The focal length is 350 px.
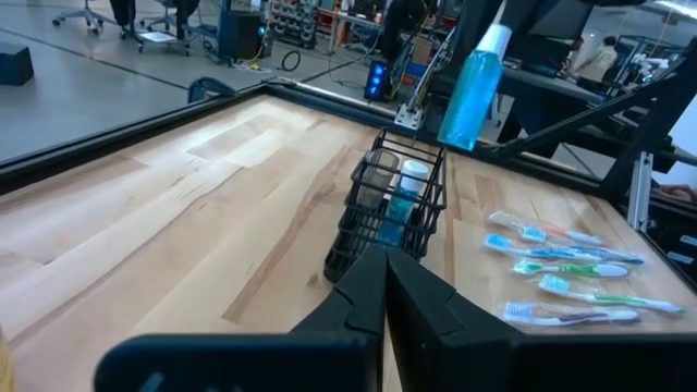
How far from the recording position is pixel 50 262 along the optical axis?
0.878 feet

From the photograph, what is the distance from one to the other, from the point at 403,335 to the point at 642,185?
2.469ft

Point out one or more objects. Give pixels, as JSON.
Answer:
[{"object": "white cap", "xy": [408, 186]}, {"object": "black wire holder", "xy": [389, 212]}]

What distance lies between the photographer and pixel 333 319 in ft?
0.21

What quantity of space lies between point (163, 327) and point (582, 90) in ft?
3.80

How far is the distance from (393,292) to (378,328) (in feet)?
0.08

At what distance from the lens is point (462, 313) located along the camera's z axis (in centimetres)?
6.5

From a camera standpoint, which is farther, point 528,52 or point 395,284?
point 528,52

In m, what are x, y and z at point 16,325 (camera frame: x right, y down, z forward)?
(-0.216, 0.081, 0.225)

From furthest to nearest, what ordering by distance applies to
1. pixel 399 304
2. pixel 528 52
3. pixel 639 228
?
pixel 528 52, pixel 639 228, pixel 399 304

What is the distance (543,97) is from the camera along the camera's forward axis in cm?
100.1

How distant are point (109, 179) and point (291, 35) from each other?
4037mm

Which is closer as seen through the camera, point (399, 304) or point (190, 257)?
point (399, 304)

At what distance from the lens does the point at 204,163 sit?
437mm

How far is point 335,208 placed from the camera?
426 mm

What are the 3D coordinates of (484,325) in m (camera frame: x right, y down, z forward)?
(0.023, 0.022, 0.061)

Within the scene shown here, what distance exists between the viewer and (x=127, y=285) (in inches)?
10.55

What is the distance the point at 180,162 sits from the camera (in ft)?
1.40
